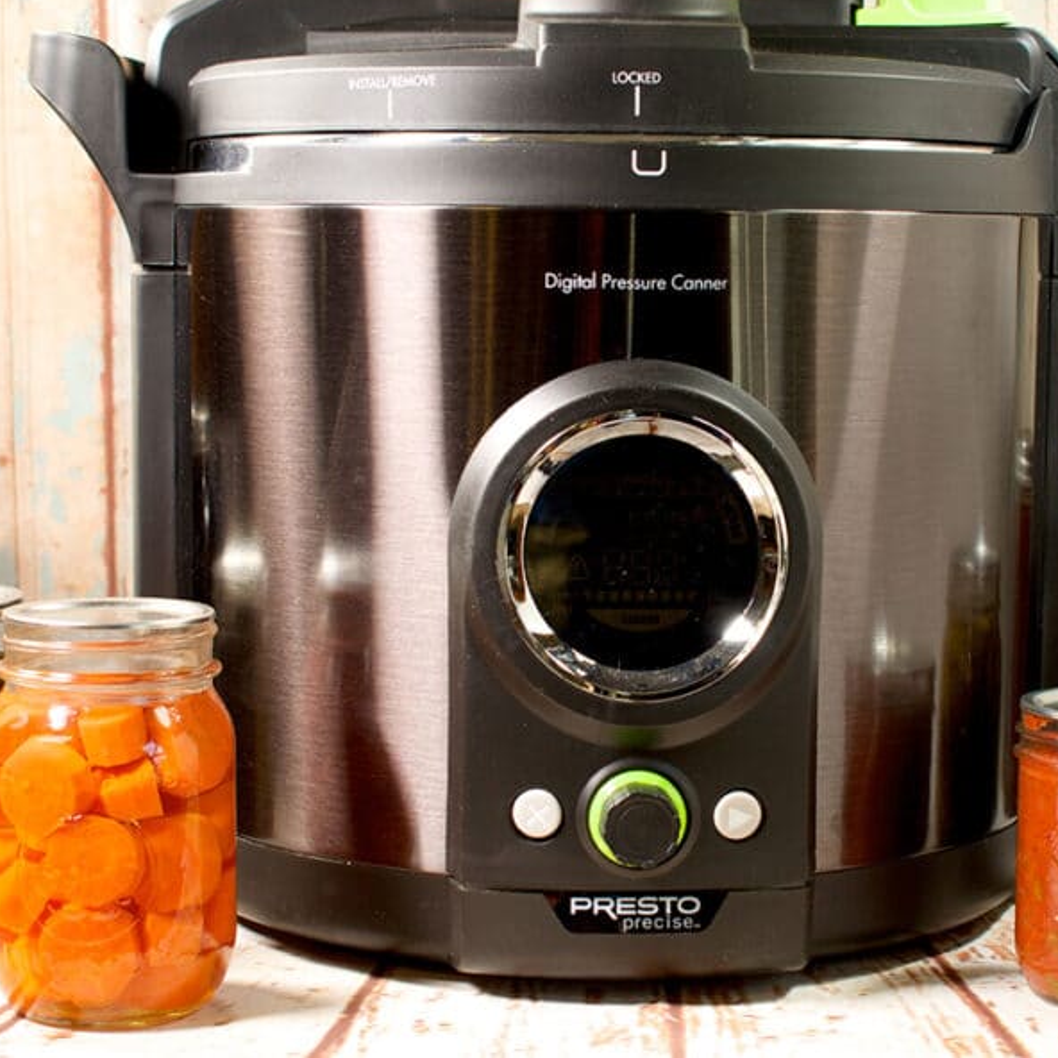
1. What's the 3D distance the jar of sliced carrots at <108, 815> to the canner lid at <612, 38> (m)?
0.295
